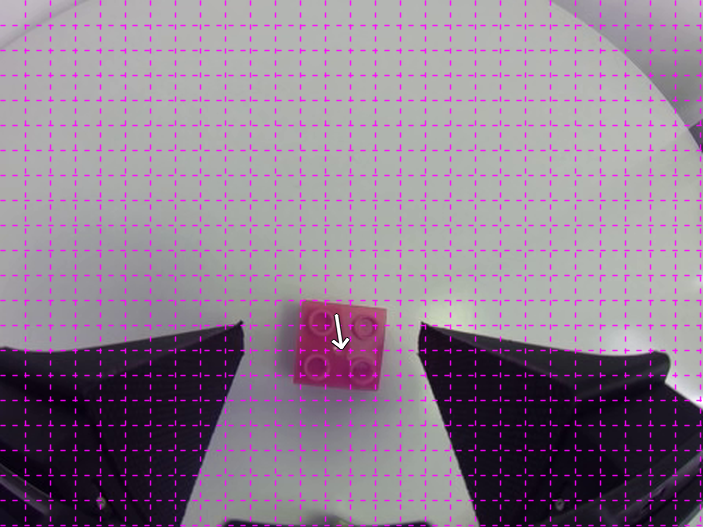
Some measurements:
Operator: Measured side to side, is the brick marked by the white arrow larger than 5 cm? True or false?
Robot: False
